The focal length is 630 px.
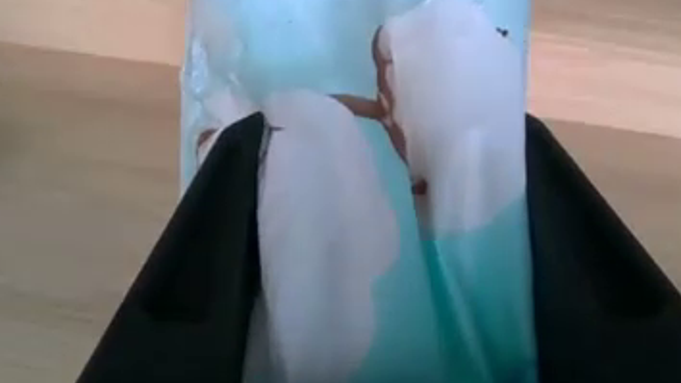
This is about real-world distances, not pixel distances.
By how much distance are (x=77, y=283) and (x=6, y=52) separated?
45.0 cm

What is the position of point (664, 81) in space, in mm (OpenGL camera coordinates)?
(288, 96, -559)

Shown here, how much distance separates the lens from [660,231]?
45.1 cm

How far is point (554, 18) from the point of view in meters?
0.555

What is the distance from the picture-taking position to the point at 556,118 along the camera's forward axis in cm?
60.4

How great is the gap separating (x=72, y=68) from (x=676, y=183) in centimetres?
59.1

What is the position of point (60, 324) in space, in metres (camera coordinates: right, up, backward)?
(-0.149, -0.072, -0.344)

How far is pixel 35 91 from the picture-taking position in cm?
62.0

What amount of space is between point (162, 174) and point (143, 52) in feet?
0.899

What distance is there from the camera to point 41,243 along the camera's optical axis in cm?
40.5

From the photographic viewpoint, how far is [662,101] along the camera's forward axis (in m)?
0.568

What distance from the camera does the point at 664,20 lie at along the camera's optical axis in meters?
0.532

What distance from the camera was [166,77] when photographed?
0.658m

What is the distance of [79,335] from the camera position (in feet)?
1.108

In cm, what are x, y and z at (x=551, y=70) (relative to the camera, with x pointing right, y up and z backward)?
(19.5, 11.0, -58.0)

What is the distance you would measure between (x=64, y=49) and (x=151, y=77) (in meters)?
0.148

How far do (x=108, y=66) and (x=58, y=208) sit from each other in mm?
290
